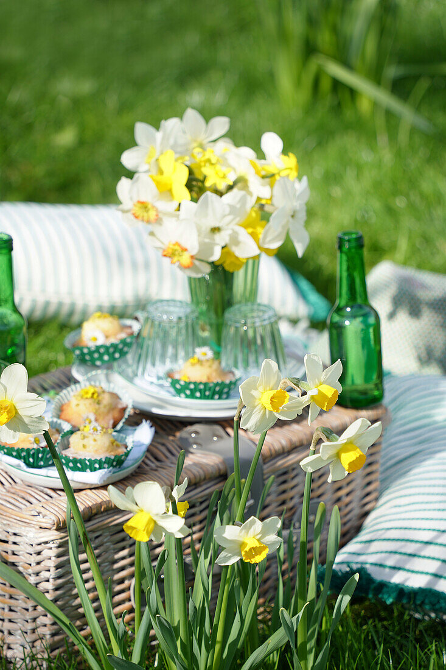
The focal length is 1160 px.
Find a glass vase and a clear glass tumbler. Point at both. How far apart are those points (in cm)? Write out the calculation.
Glass vase: pixel (221, 297), depth ≈ 146.7 cm
Clear glass tumbler: pixel (164, 339), depth ≈ 148.2 cm
Offset across the image ≈ 9.0 cm
Depth offset = 148.2 − 146.7 = 1.5 cm
Straight-line distance = √(offset across the image² + depth offset²) = √(9.0² + 1.5²) = 9.1 cm
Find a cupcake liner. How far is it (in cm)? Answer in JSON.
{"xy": [82, 385], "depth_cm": 141.8}
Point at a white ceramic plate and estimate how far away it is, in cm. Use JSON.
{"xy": [173, 396], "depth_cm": 142.8}
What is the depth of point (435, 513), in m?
1.419
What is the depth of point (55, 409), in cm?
138.0
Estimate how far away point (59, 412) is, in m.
1.384
